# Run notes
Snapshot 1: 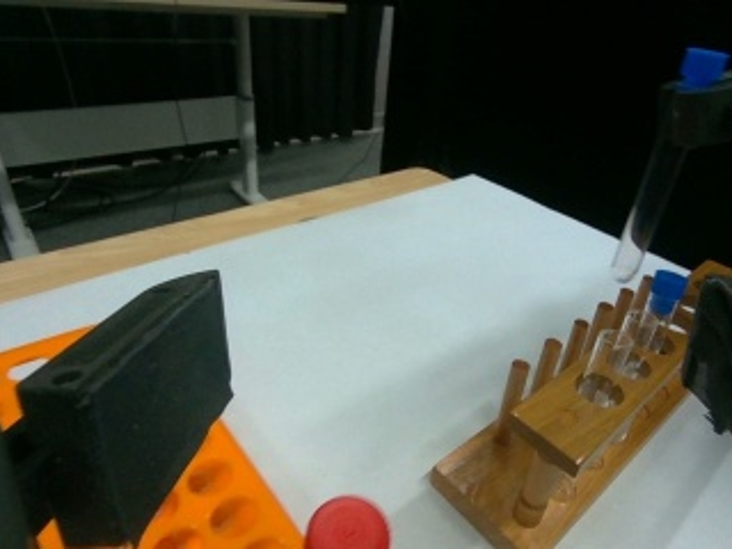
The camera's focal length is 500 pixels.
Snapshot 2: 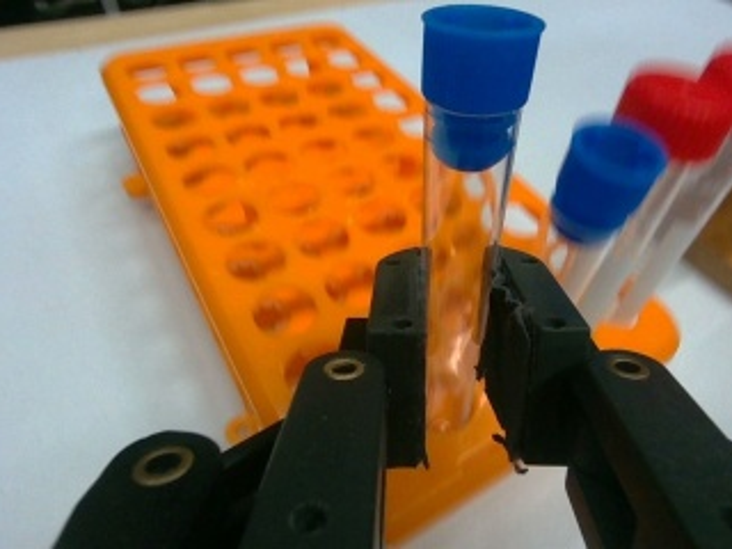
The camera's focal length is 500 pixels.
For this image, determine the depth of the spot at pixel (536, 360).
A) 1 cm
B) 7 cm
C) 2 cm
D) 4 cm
B
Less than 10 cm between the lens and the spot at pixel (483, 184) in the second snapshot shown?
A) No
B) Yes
B
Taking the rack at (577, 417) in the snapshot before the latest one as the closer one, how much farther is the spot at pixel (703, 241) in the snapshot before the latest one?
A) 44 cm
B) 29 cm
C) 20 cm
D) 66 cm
D
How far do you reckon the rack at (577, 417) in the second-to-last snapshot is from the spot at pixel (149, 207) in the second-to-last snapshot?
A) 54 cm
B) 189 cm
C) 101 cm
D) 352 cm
B
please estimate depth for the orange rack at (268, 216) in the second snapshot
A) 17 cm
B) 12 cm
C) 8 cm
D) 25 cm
A
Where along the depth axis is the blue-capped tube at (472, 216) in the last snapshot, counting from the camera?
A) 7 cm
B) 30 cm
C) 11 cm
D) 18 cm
A
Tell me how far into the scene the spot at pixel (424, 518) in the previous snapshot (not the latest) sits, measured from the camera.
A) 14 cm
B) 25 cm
B
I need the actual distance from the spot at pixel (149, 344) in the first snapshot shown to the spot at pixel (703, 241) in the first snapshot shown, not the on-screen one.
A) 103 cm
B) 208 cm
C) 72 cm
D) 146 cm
A
